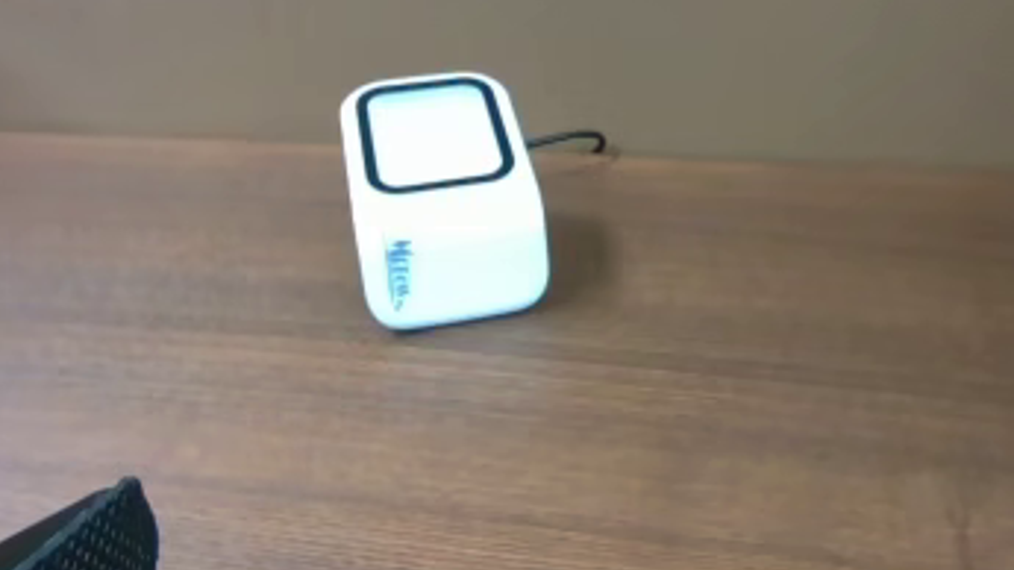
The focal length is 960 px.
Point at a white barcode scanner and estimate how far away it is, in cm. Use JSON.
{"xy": [442, 180], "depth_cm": 46.1}
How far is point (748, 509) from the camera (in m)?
0.351
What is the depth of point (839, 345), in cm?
44.4
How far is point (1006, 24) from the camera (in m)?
0.570
